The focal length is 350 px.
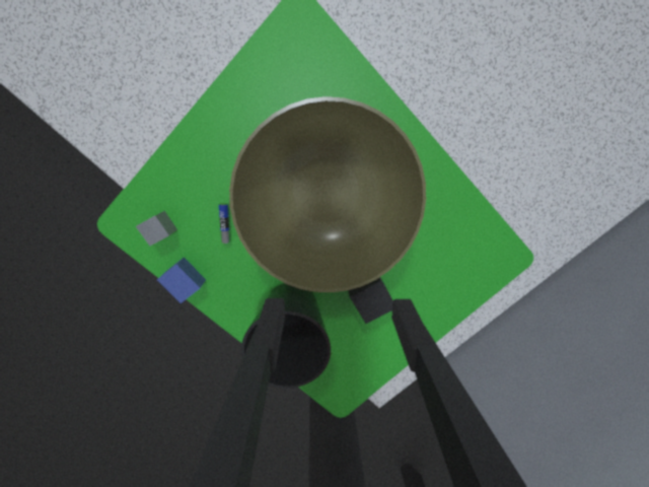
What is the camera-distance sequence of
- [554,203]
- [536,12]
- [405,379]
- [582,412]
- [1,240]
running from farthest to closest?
[1,240]
[582,412]
[405,379]
[554,203]
[536,12]

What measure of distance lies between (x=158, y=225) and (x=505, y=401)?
0.63m

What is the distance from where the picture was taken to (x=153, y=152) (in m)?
0.37

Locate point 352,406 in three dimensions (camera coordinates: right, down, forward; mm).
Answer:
(39, 226, 483)

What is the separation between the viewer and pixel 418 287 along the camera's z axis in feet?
1.41

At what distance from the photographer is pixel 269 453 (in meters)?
1.52

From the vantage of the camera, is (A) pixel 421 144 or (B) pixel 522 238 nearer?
(A) pixel 421 144

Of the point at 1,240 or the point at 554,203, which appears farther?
the point at 1,240

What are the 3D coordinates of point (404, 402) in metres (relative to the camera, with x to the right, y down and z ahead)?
(0.334, 0.666, 1.460)

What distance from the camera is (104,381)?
4.528ft

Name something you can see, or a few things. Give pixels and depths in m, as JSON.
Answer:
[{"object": "bowl", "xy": [328, 194], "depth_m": 0.387}, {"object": "block", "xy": [156, 228], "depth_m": 0.371}, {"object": "cup", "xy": [297, 339], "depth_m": 0.413}, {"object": "battery", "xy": [224, 222], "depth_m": 0.387}, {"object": "cube", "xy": [371, 300], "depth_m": 0.389}]

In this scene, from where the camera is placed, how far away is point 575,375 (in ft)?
1.85

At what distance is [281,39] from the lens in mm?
343

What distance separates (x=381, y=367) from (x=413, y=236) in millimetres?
217

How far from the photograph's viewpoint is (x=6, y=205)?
3.796ft

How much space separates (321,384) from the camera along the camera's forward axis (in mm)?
470

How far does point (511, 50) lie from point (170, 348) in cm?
139.9

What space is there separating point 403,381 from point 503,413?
268 mm
